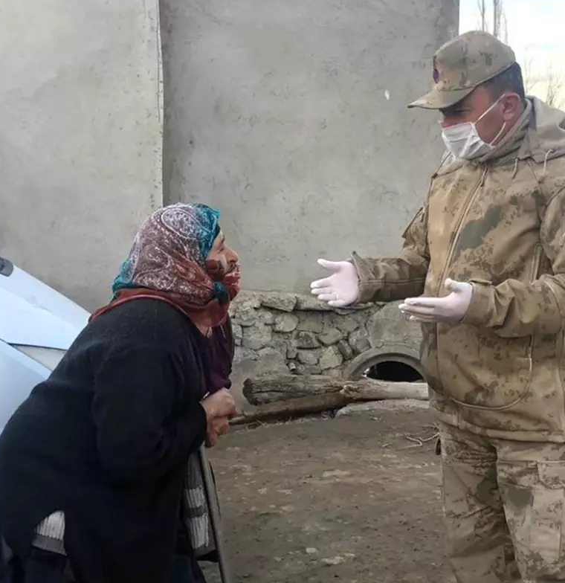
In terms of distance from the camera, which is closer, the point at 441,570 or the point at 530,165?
the point at 530,165

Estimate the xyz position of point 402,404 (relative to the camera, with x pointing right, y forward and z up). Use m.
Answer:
(0.93, 7.31, -0.87)

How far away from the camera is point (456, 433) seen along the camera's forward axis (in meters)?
2.94

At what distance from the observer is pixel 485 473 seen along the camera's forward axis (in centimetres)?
291

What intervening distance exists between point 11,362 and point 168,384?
0.58 metres

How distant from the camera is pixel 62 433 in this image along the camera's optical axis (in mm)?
2302

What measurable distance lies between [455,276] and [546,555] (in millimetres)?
847

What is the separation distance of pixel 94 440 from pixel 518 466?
1226 millimetres

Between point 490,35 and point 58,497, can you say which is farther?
point 490,35

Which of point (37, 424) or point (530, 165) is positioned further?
point (530, 165)

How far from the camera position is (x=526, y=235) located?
108 inches

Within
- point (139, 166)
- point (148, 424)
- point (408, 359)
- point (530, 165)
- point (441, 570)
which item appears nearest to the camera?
point (148, 424)

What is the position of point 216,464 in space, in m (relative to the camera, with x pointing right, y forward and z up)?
(-0.42, 6.13, -1.11)

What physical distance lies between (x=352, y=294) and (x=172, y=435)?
0.93 m

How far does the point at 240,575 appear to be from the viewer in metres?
4.38

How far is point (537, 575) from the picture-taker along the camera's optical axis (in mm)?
2699

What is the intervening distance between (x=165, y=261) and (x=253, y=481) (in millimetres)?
3610

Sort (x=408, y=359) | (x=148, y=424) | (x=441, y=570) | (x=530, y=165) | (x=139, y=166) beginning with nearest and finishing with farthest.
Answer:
(x=148, y=424)
(x=530, y=165)
(x=441, y=570)
(x=139, y=166)
(x=408, y=359)

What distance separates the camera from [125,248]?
6.50 m

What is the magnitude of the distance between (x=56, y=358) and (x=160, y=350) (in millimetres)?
639

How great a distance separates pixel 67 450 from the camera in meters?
2.30

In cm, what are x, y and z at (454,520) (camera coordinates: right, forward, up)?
(55, 300, -73)

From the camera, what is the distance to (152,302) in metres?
2.33
